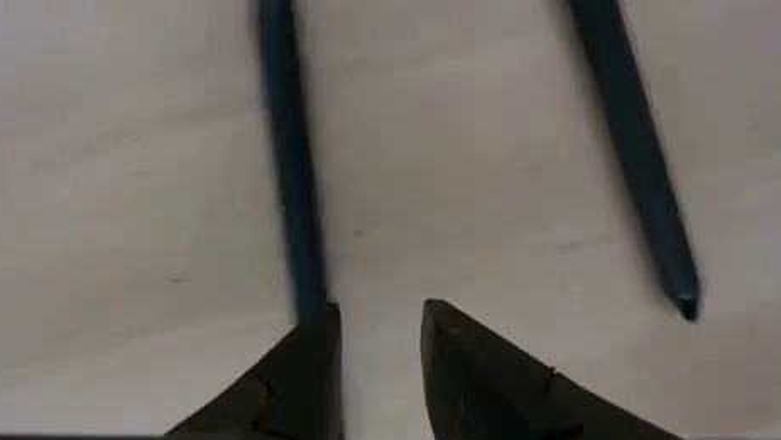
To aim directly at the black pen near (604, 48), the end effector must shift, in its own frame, up.
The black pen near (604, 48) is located 0.088 m from the end effector's fingertips.
